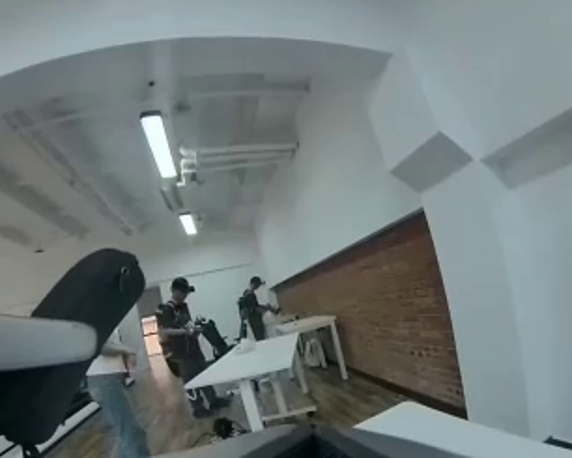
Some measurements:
> Check whether the distance from the camera to pixel (152, 133) is below 550 centimetres.
Yep
> What depth would a depth sensor at the camera report for pixel (436, 268), in centimeters?
152.1 centimetres
> Estimate depth: pixel (529, 68). Use centimeters.
75.5 centimetres
> What's the distance to pixel (199, 43) from the camera position, in centimeters?
104.6 centimetres
> How far back from the lens is pixel (423, 122), in centimeters?
112.8 centimetres
> Could you estimate how far pixel (533, 283) is from the camera, in centimeters?
93.6 centimetres
> what depth is pixel (187, 429) at
Use centimeters.
218.8 centimetres
> What's the 3D distance pixel (199, 43) to pixel (152, 133), in centimeters?
155.5 centimetres
